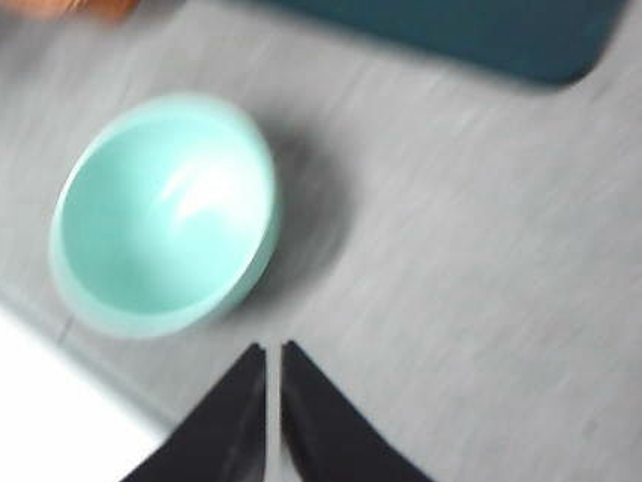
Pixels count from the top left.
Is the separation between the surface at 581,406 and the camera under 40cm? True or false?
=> True.
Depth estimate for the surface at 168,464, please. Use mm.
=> About 82mm.
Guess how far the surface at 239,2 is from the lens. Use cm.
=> About 42.0cm.
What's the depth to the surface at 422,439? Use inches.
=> About 12.3in.
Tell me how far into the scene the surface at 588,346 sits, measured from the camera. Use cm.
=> About 30.4cm.
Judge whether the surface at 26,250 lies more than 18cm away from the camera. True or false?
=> True.
